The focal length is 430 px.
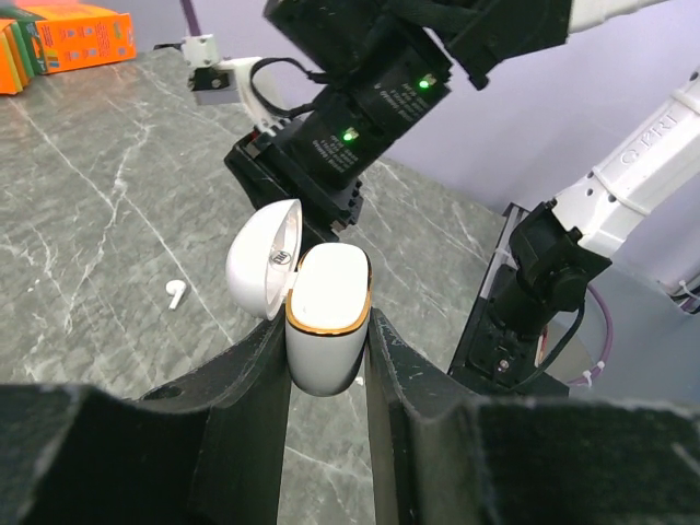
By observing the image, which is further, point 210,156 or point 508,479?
point 210,156

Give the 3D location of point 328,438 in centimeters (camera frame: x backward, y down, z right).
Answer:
(-35.5, 14.4, -1.7)

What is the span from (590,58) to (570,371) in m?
0.422

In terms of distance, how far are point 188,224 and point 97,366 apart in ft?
0.635

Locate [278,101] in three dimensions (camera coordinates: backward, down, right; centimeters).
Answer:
(-31.7, -12.2, -5.2)

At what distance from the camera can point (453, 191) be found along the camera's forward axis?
0.715 m

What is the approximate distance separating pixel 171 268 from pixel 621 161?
0.431 metres

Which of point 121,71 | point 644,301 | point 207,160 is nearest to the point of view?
point 207,160

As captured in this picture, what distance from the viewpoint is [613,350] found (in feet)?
1.742

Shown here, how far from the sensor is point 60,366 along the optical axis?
335 mm

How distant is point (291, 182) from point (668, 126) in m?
0.302

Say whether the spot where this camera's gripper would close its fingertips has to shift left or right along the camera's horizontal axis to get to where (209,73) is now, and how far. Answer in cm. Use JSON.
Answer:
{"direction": "left", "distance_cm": 8.9}

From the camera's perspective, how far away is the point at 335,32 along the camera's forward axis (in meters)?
0.239

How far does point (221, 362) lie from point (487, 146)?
27.38 inches

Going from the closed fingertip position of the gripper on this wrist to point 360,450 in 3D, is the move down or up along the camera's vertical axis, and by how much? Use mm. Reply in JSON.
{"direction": "down", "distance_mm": 136}

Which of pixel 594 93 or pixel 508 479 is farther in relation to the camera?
pixel 594 93

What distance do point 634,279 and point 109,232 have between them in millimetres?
739

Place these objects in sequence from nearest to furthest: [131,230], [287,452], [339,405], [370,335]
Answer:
[370,335] → [287,452] → [339,405] → [131,230]

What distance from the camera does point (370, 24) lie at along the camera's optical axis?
0.790ft

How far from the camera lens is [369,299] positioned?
0.402ft

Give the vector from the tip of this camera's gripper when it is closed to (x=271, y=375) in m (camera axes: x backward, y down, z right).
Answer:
(0.050, 0.008, -0.012)

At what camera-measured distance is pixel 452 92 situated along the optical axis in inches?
26.92

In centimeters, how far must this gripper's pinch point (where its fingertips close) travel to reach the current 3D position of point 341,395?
25.8

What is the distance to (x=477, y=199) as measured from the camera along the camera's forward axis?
76.1 centimetres

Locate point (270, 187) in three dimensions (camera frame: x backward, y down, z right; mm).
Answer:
(-293, -53, -53)

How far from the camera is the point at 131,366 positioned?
35.1 cm

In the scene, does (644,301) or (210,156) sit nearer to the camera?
(210,156)
